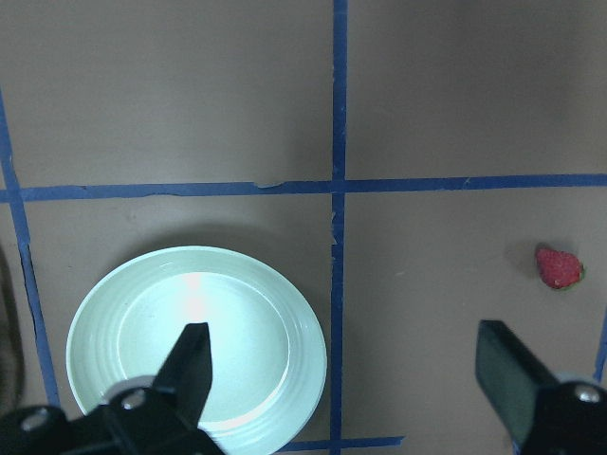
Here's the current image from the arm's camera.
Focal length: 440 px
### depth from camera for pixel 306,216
Estimated at 13.4 inches.

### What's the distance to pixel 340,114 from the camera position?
Pixel 340,114 sits about 12.7 inches away.

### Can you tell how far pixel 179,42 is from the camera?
11.9 inches, roughly.

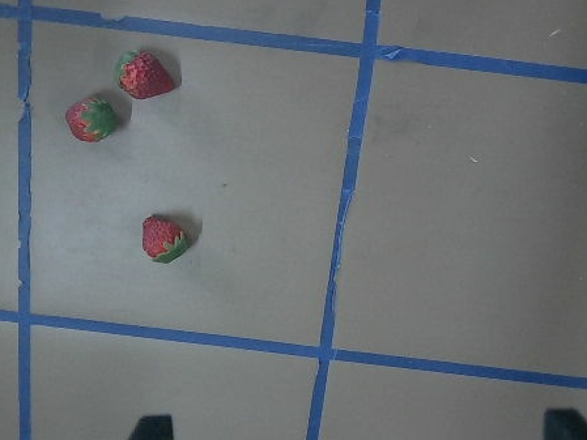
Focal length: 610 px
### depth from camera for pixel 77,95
Estimated at 17.5 inches.

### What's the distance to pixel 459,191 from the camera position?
Pixel 459,191 sits about 17.6 inches away.

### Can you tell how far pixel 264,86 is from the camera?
17.1 inches, roughly.

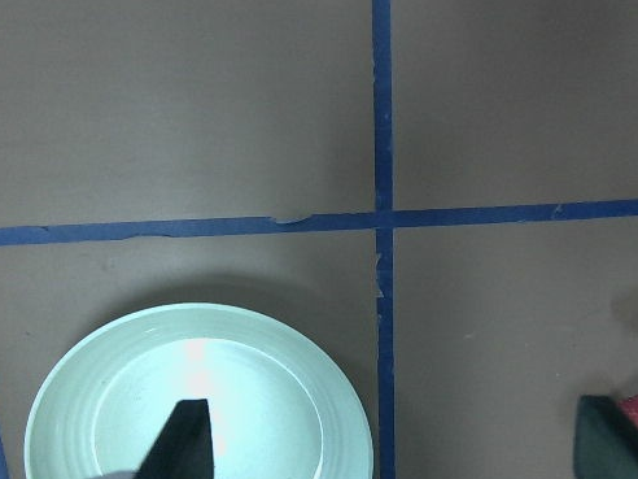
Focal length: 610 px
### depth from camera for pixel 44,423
Estimated at 13.6 inches.

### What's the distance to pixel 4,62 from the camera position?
Pixel 4,62 sits about 12.8 inches away.

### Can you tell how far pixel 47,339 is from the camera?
14.0 inches, roughly.

